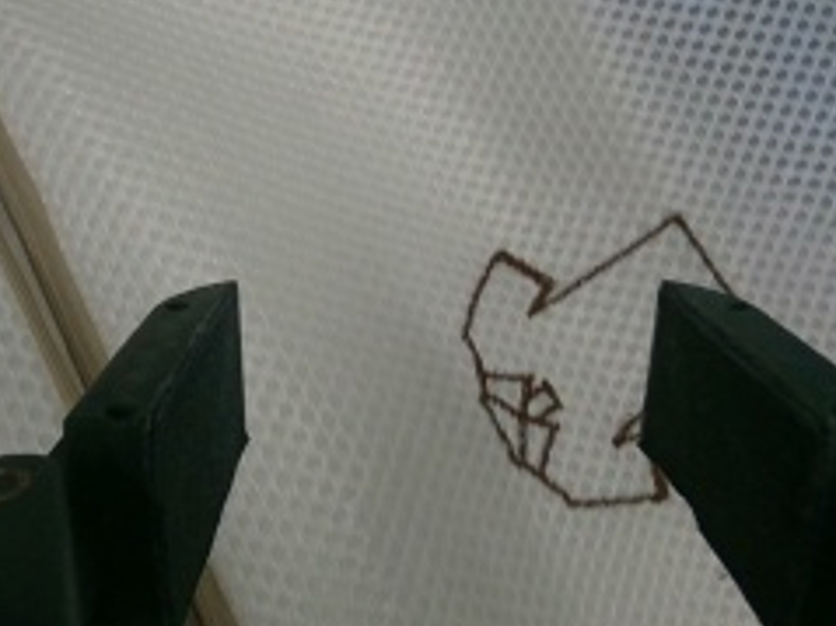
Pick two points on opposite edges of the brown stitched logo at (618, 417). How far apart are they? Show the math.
Real size ≈ 5.0 cm
Edges: (589, 271), (636, 501)
Apparent size = sqrt((636 - 589)^2 + (501 - 271)^2) = 235 px
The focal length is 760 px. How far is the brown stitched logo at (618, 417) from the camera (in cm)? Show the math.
Distance from the camera = focal length * real size / apparent size = 760 * 5.0 / 235 = 16.2 cm
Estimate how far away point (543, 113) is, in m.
0.174
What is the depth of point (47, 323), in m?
0.146
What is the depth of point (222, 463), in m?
0.091
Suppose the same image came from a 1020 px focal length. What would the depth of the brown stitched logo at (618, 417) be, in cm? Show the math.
Distance from the camera = focal length * real size / apparent size = 1020 * 5.0 / 235 = 21.7 cm
